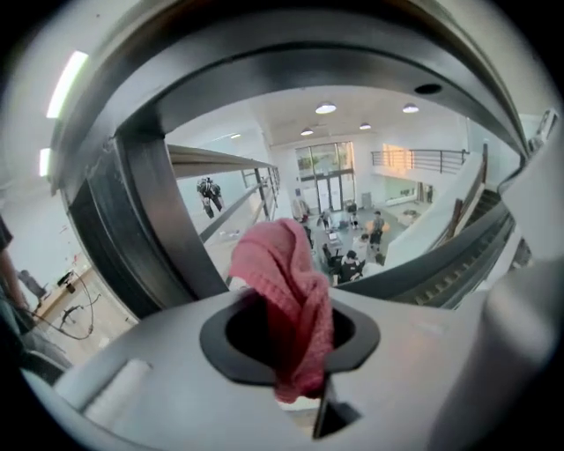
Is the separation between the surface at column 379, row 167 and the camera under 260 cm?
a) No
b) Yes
a)

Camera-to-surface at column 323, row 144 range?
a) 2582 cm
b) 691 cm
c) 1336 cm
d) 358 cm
b)

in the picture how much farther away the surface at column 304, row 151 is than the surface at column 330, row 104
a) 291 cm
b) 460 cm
b)

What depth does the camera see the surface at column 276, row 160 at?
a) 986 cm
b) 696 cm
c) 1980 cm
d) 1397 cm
b)

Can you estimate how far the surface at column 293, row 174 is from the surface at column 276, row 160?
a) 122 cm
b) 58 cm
a)

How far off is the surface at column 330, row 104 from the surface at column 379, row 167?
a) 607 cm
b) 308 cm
a)

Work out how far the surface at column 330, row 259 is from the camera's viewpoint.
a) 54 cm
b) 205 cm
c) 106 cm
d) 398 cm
d)

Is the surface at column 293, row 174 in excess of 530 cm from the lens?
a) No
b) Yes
b)

